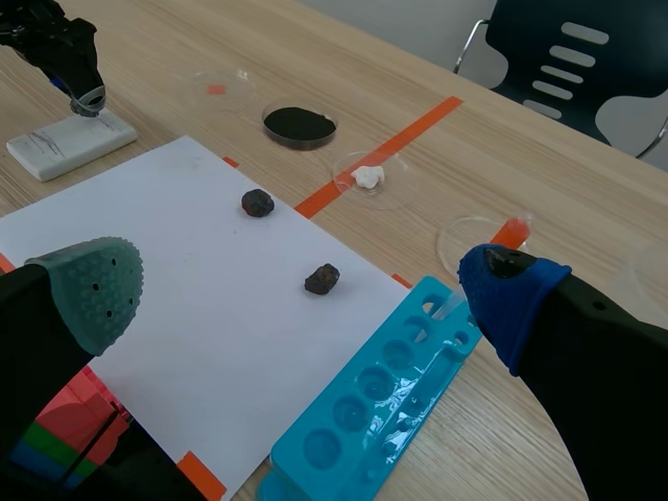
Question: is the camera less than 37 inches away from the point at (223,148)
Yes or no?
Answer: yes

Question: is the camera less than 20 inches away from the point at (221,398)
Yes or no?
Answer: yes

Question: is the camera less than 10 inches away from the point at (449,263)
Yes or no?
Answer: no

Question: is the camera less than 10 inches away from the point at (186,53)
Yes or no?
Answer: no

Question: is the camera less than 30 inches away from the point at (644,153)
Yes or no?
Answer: no

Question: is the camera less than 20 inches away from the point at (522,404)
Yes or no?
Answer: yes

